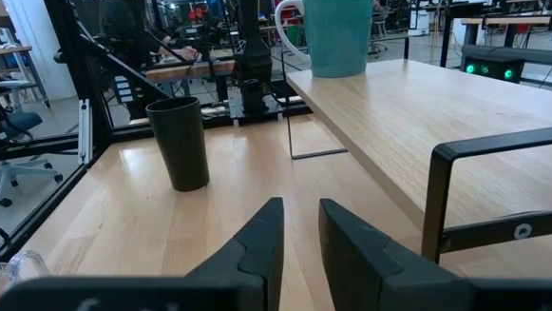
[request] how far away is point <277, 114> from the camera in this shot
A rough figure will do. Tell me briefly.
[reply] The depth is 748mm.
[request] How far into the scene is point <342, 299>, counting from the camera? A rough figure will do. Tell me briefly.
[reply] Its depth is about 82mm.
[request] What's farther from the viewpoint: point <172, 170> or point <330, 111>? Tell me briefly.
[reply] Looks like point <172, 170>.
